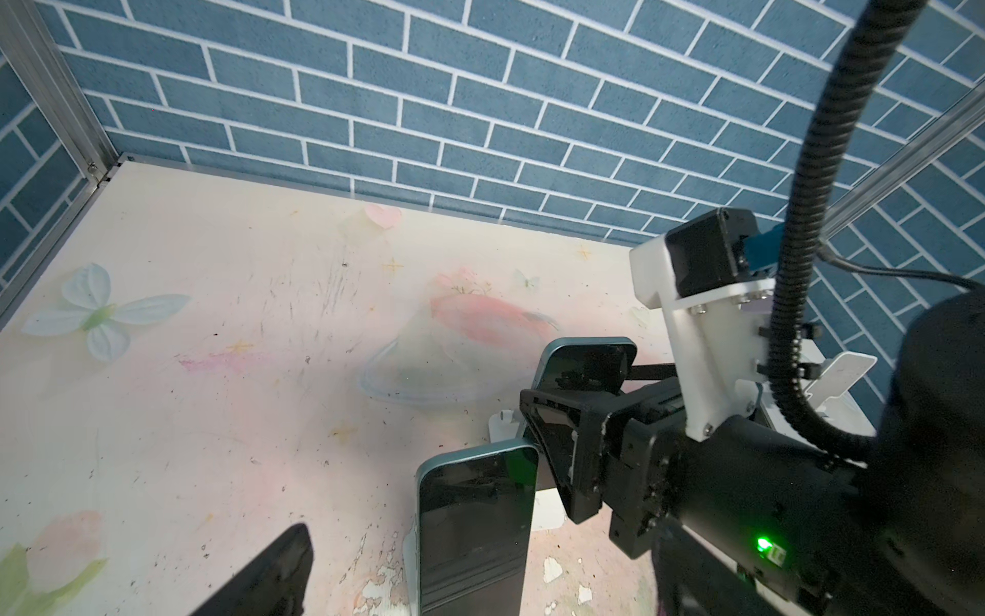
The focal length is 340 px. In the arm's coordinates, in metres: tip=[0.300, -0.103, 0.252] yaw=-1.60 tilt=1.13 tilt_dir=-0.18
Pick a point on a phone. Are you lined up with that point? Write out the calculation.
Phone: at (477, 486)
Spot straight below the gripper: (418, 562)
Gap right in the image ≈ 0.023 m
Gap up in the image ≈ 0.030 m
Image right, in the arm's axes = (cos(yaw), sin(yaw)) = (cos(-1.60), sin(-1.60)) = (-0.029, -1.000)
Image up, in the arm's axes = (-sin(yaw), cos(yaw)) = (1.000, -0.029)
Move = gap right × image right + gap up × image up = 0.023 × (-0.029, -1.000) + 0.030 × (1.000, -0.029) = (0.029, -0.024) m
Target = tip + move = (0.300, -0.103) + (0.029, -0.024) = (0.329, -0.127) m
Length of the move = √(0.029² + (-0.024)²) = 0.038 m
Lined up (within 0.02 m)? 0.038 ≥ 0.02, so no
